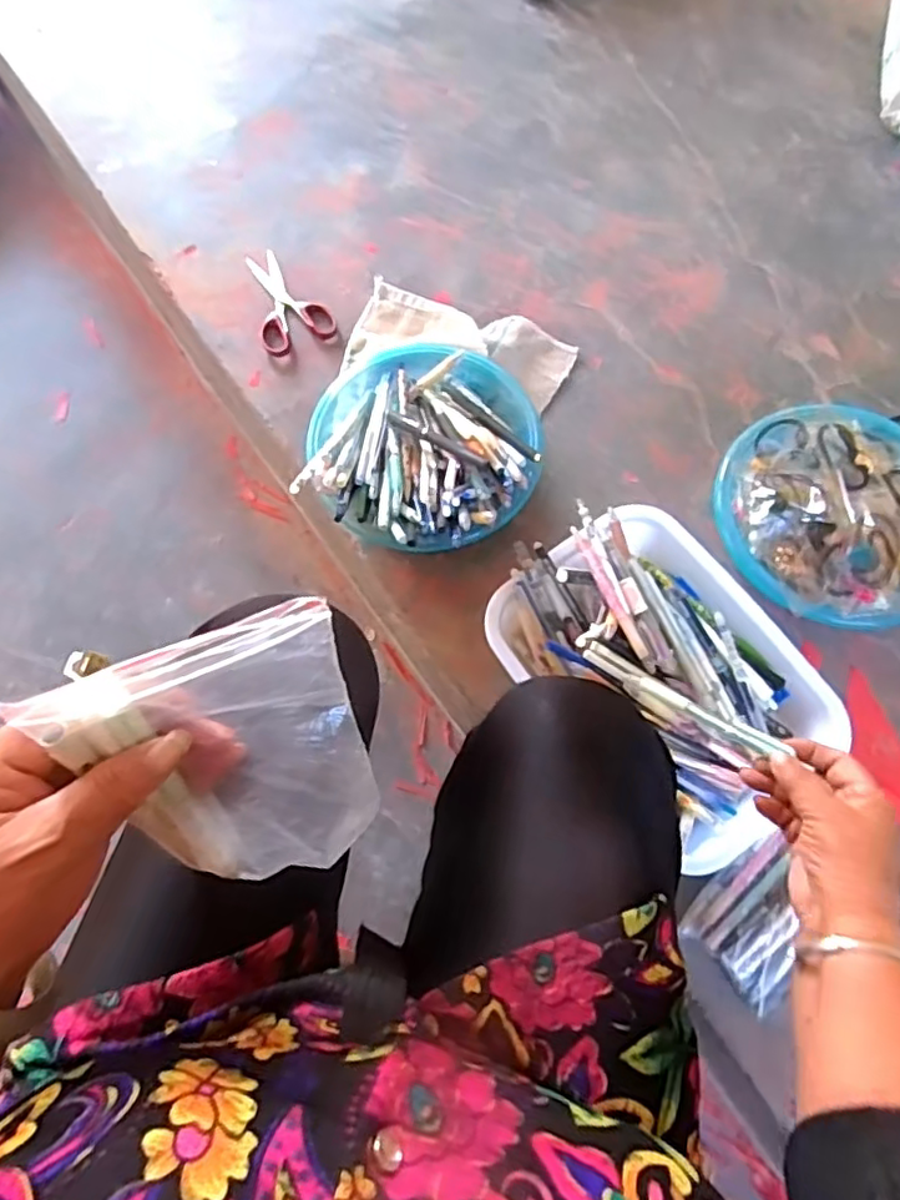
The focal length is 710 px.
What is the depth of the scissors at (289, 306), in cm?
82.5
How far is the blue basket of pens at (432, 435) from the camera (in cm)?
69.6
